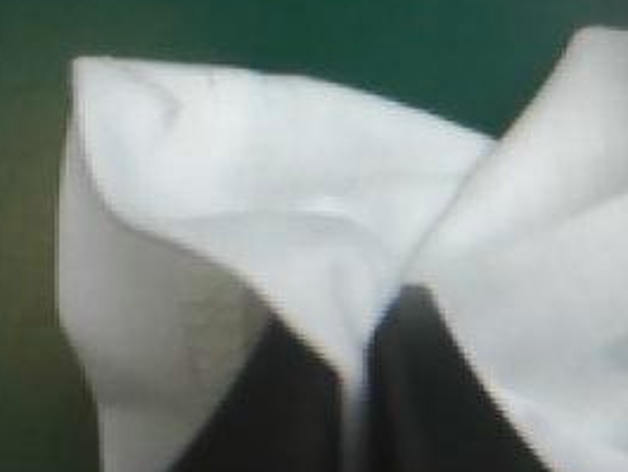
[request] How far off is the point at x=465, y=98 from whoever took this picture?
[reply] about 5.6 inches
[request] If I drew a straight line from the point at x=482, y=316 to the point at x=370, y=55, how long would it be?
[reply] about 1.4 inches
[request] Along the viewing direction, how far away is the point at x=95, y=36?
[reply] about 5.9 inches
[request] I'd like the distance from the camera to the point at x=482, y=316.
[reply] about 5.1 inches
